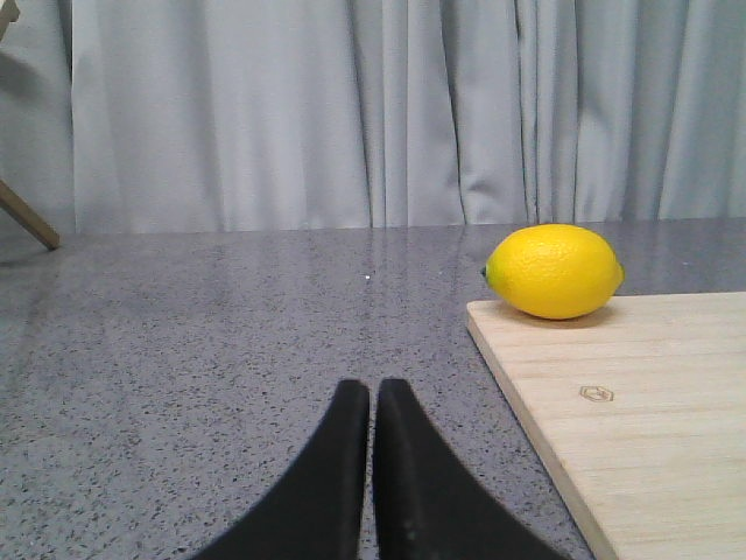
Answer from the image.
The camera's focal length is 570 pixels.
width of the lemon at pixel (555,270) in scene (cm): 7.6
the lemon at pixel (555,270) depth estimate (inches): 14.4
